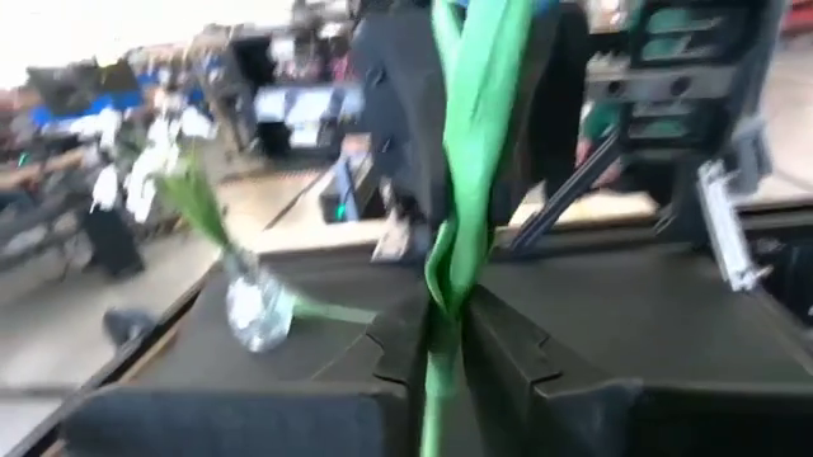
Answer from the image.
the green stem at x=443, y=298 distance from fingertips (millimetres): 16
